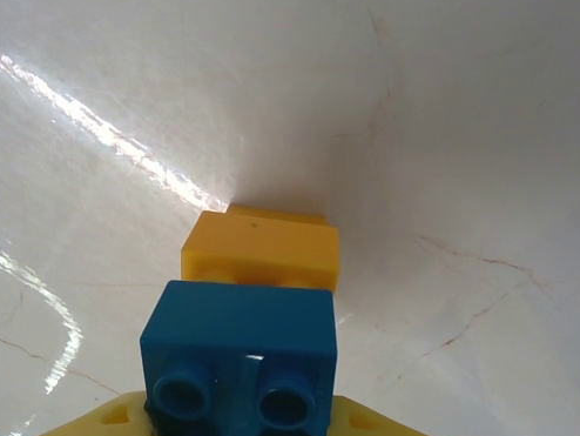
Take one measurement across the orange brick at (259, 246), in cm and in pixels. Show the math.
Real size ≈ 3.4 cm
Endpoints: (185, 241), (339, 253)
Apparent size = √((339 - 185)² + (253 - 241)²) = 154 px
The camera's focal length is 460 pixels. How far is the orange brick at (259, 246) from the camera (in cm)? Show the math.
Depth = focal length × real size / apparent size = 460 × 3.4 / 154 = 10.2 cm
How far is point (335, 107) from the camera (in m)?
0.128
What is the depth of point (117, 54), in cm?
13.1
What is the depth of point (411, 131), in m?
0.127
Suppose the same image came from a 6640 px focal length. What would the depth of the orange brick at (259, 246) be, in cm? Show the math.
Depth = focal length × real size / apparent size = 6640 × 3.4 / 154 = 146.6 cm
